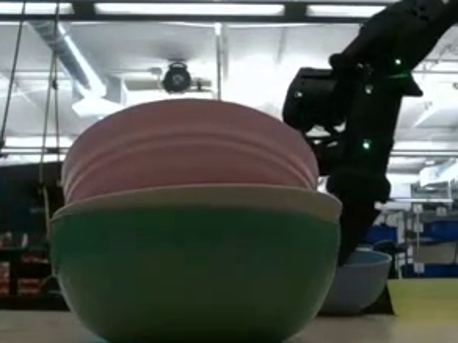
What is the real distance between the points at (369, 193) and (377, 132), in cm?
9.7
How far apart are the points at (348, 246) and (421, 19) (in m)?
0.25
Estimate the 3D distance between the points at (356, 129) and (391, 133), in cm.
3.9
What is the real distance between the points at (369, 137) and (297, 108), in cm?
9.9
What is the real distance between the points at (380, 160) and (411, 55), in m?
0.12
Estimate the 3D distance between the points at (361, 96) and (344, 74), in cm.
4.3
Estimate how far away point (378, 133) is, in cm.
55.6
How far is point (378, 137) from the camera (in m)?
0.56
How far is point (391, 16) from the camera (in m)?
0.55
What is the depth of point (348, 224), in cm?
56.3
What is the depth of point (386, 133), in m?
0.56
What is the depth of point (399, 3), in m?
0.55
